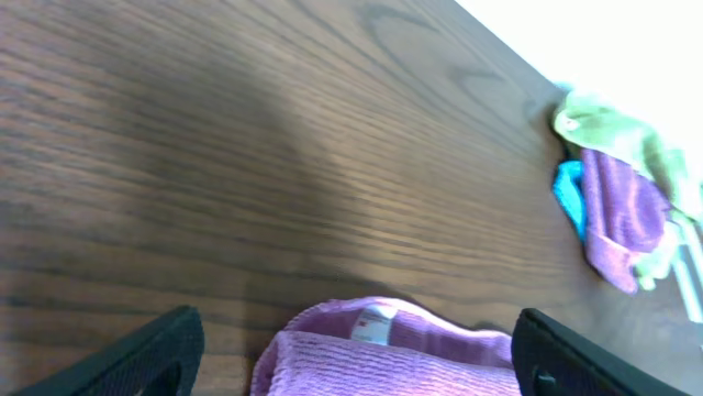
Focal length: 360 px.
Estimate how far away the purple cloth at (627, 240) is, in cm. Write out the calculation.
Real size ≈ 15.3 cm
Edge pixels: (624, 162), (629, 292)
Apparent size = √((629 − 624)² + (292 − 162)²) = 130 px
Distance from the camera = focal length × real size ÷ apparent size = 360 × 15.3 ÷ 130 = 42.4 cm
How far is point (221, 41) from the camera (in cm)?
17.0
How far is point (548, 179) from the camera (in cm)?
40.1
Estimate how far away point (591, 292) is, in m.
0.393
